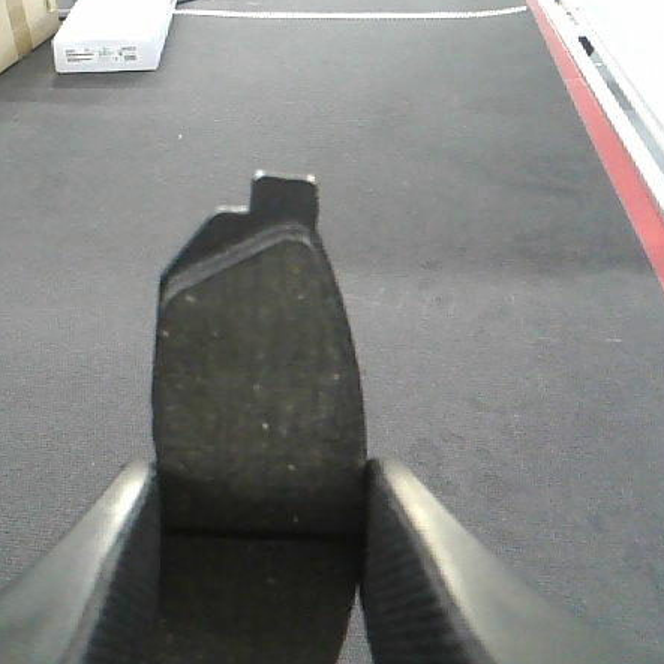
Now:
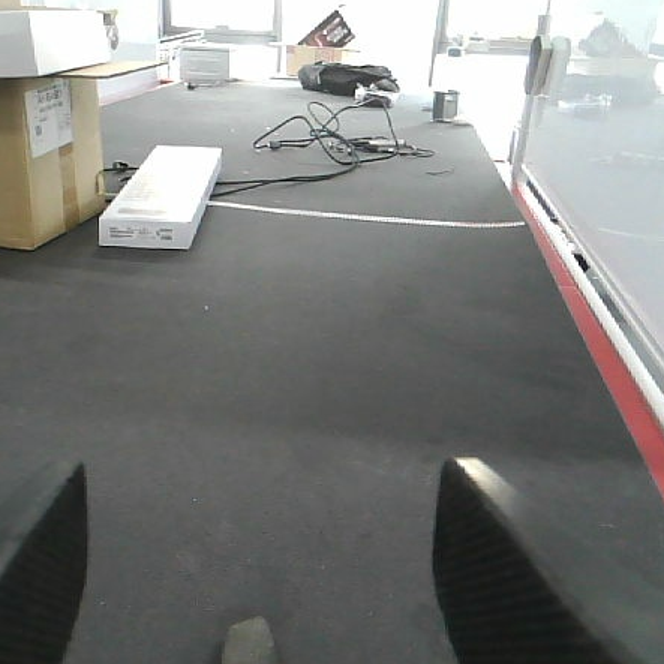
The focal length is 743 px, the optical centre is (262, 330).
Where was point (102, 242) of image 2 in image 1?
[59, 68]
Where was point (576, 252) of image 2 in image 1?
[581, 35]
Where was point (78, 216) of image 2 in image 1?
[30, 40]
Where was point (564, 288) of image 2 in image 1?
[569, 80]
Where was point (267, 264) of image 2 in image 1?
[243, 80]
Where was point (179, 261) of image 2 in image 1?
[146, 84]
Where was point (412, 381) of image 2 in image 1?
[406, 201]
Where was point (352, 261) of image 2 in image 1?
[337, 69]
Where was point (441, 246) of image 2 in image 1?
[434, 43]
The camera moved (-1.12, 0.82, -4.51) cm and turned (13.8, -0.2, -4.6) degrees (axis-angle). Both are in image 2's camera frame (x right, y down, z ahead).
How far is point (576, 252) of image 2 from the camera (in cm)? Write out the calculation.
In image 1: (581, 35)
Lens distortion: small
Corrected for the turn = (581, 35) rotated by (-13.8, 0.2, 4.6) degrees = (580, 252)
Parallax in x = 580 - 576 = 4 px, too small to triangulate
Estimated depth ~ 114.9 cm
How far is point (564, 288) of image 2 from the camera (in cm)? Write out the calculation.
In image 1: (569, 80)
Lens distortion: small
Corrected for the turn = (569, 80) rotated by (-13.8, 0.2, 4.6) degrees = (569, 291)
Parallax in x = 569 - 564 = 5 px, too small to triangulate
Estimated depth ~ 101.6 cm
